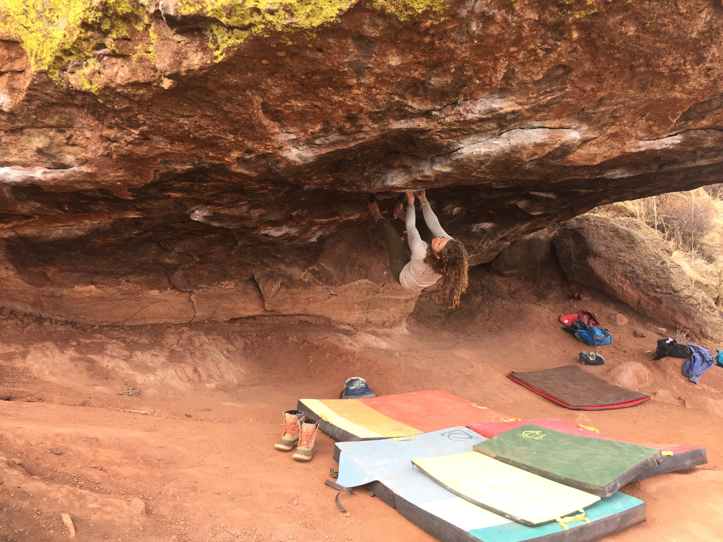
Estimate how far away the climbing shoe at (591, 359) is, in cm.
594.9
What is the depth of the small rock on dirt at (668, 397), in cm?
516.4
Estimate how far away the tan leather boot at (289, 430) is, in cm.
325.6
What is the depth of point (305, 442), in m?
3.12
